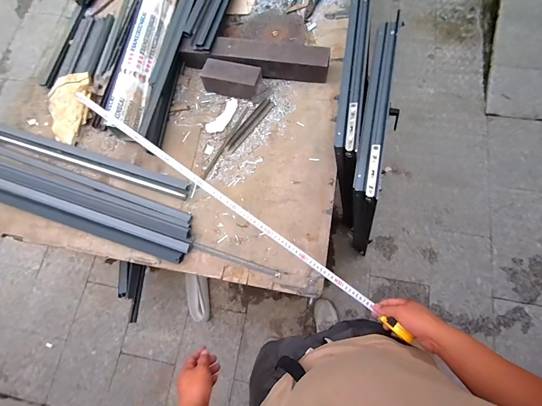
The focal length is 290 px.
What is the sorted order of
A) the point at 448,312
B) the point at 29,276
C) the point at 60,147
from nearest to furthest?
the point at 60,147 < the point at 448,312 < the point at 29,276

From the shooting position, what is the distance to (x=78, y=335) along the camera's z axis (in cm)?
146.3

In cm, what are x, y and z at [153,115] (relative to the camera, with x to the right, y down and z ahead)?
(-37.5, -28.0, 91.6)

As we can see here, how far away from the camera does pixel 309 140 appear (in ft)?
3.086

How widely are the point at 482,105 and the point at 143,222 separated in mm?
1926

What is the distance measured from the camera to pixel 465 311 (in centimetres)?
141.2

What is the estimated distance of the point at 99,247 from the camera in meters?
0.875

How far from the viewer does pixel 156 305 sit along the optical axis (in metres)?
1.489

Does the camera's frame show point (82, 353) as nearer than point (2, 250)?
Yes

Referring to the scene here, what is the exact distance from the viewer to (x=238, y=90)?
1.004 m

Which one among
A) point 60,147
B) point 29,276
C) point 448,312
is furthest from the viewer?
point 29,276

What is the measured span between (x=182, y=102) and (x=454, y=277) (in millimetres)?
1491

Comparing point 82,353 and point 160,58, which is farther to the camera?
point 82,353

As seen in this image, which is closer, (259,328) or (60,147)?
(60,147)

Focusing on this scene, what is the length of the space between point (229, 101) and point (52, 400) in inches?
63.53

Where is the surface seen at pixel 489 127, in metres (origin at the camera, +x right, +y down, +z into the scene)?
(1.246, -0.431, 1.649)

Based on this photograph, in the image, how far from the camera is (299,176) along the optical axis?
0.907 m

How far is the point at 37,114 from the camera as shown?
1.032 meters

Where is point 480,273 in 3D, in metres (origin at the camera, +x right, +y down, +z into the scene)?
(1.046, 0.352, 1.456)

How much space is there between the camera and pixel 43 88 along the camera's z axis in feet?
3.477

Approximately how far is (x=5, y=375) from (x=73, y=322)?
376 mm

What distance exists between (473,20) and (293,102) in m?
1.822

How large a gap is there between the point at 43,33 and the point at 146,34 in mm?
1777
